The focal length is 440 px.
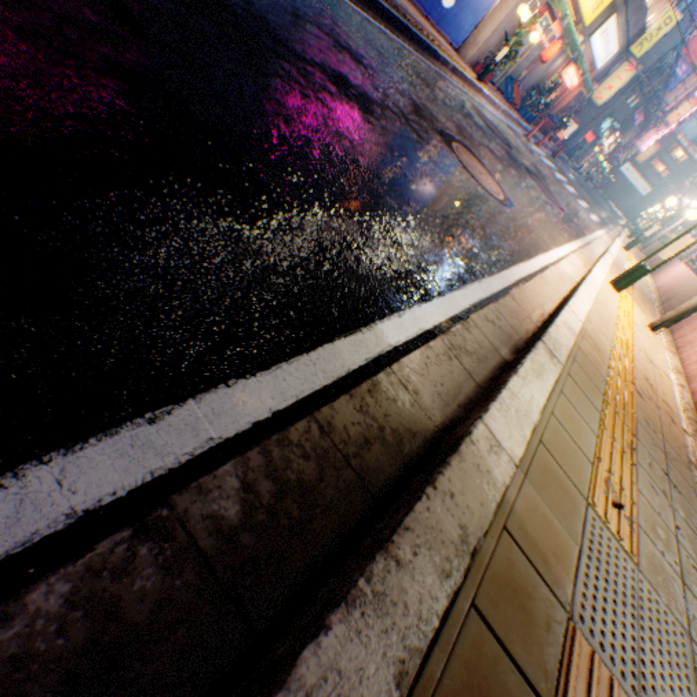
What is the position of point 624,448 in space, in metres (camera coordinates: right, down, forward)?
(1.69, 0.61, 2.64)

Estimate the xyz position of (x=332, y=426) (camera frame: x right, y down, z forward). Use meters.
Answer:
(-0.05, 0.26, 1.46)

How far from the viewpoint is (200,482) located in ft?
3.50

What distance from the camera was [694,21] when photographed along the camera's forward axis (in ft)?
137

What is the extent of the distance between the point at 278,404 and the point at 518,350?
2125 mm

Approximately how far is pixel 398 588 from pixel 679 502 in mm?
2752

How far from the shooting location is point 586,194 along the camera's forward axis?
1046 inches

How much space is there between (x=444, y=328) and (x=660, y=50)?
4443 cm

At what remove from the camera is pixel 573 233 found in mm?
9771

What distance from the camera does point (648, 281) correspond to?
14.3m

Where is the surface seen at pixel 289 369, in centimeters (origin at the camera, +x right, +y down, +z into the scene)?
(-20, 7, 150)

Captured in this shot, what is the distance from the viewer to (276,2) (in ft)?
13.7

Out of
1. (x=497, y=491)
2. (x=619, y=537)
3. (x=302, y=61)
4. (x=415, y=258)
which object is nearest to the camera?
(x=497, y=491)

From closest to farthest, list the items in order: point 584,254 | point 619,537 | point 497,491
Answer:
point 497,491, point 619,537, point 584,254

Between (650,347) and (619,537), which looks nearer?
(619,537)

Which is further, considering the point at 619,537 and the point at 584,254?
the point at 584,254

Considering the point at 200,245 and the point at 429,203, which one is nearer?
the point at 200,245

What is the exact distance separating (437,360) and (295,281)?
83 cm

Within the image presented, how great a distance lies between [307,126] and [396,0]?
11.1 m

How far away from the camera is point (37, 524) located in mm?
834

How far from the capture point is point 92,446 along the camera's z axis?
0.97 meters

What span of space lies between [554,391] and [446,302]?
0.81 meters

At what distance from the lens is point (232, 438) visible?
47.4 inches
